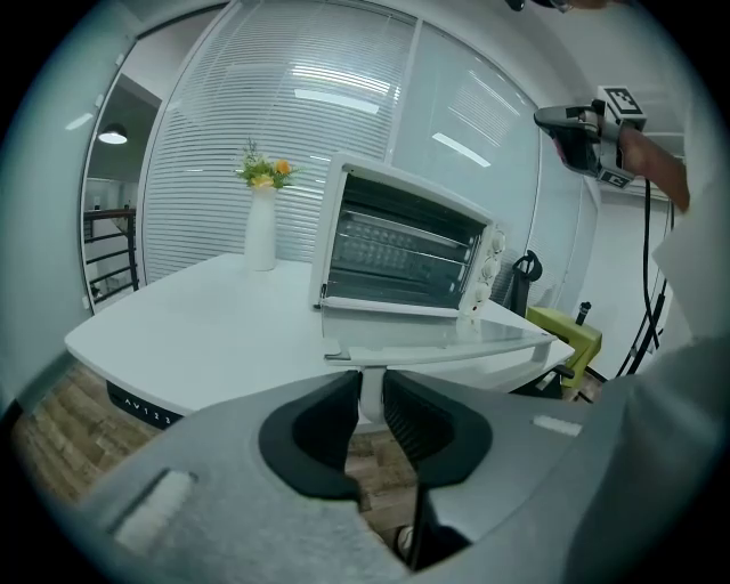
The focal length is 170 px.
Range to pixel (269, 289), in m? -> Roughly 0.372m.
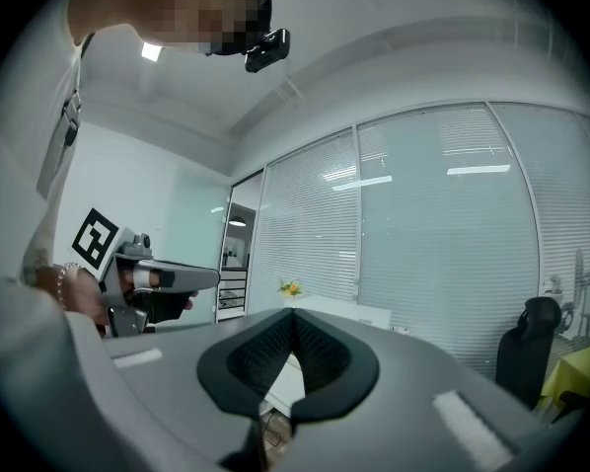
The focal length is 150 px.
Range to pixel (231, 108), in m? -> Roughly 1.808m.
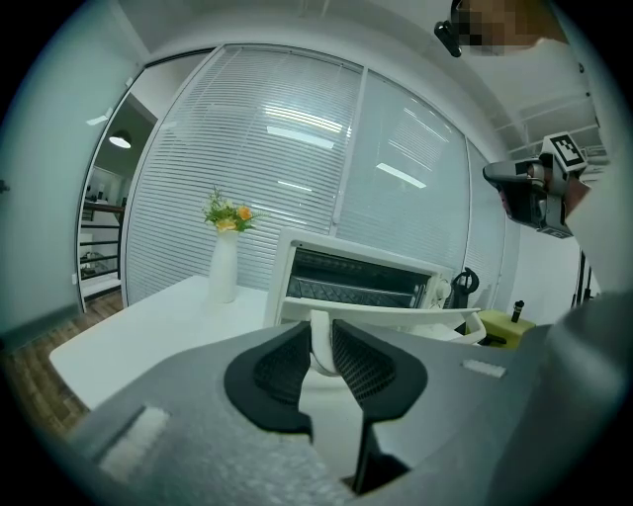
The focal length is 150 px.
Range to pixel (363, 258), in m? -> Roughly 0.254m.
